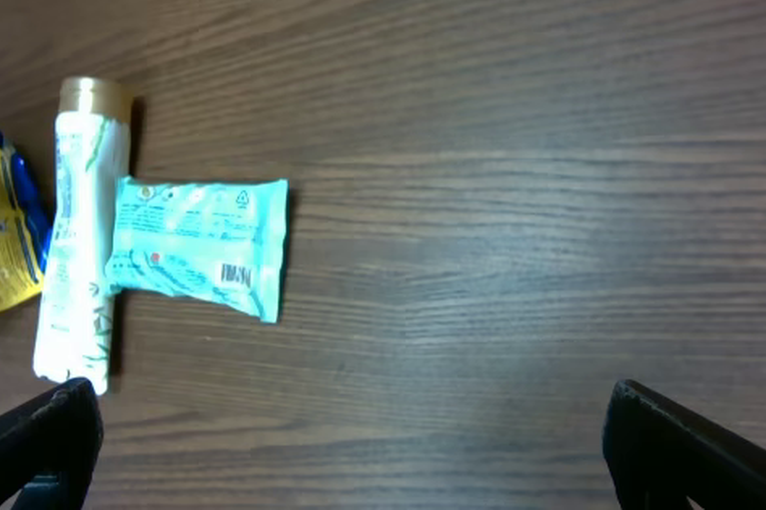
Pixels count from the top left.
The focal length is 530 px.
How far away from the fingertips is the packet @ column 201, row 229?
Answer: 258 mm.
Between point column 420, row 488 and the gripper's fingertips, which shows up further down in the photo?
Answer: Point column 420, row 488.
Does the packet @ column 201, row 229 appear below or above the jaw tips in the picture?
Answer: Above.
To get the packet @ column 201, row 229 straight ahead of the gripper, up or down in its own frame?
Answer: Down.
